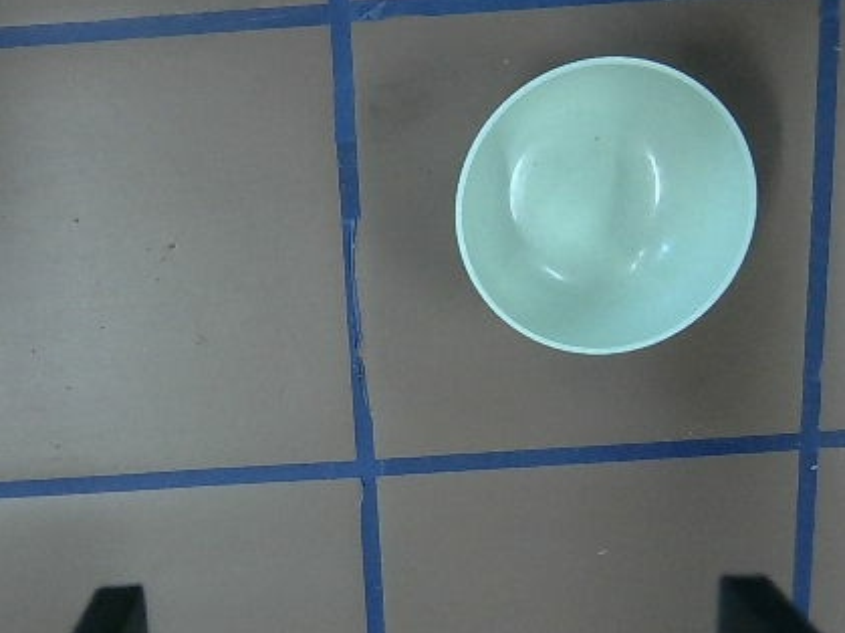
What's the green bowl's width? Measure in cm.

13.4 centimetres

Give me the depth of the green bowl. Measure in cm.

47.1 centimetres

